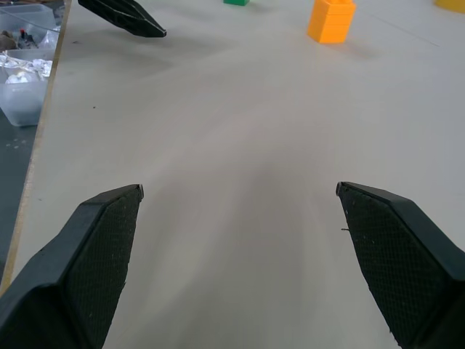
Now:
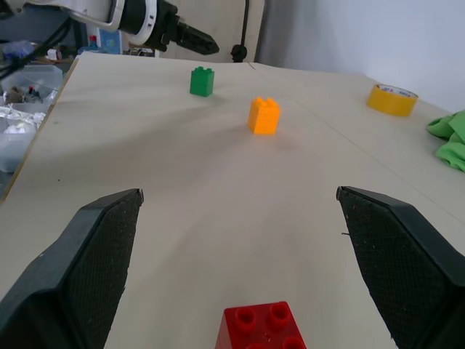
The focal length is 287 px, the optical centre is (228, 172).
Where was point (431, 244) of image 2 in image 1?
on the gripper
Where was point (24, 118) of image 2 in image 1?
[23, 66]
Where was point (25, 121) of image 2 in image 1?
[25, 70]
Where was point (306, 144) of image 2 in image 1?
[386, 51]
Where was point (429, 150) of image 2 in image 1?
out of view
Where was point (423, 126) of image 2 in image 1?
out of view
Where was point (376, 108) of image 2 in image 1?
[445, 9]
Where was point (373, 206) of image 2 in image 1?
on the gripper
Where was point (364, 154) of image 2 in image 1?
[459, 58]
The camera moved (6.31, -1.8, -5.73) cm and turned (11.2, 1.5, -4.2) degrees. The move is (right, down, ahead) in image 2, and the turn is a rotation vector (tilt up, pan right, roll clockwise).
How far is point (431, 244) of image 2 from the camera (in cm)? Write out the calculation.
Same point in image 1: it moves with the camera, so can't triangulate
Depth by eye ≈ 6.4 cm
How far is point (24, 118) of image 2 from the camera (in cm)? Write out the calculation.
Same point in image 1: (23, 66)
Lens distortion: small
With the camera's turn undone = (23, 66) rotated by (-11.2, -1.5, 4.2) degrees = (29, 111)
Disparity in y = 111 - 118 = -7 px, too small to triangulate
Depth by eye ≈ 106.8 cm
